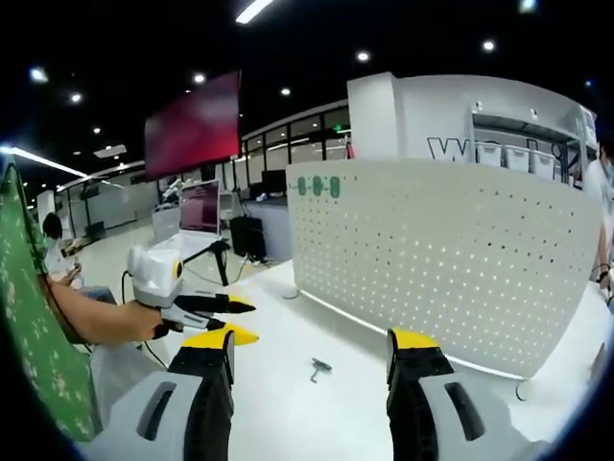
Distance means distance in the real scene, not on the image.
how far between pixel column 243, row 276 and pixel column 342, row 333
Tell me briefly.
That's roughly 2.14 m.

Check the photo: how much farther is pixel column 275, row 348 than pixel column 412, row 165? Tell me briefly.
Looks like 0.11 m.

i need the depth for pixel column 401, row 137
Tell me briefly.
Close to 2.24 m.

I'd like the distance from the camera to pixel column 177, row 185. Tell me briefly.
Looks like 3.72 m.

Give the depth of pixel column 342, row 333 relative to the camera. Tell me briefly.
Pixel column 342, row 333 sits about 0.43 m away.

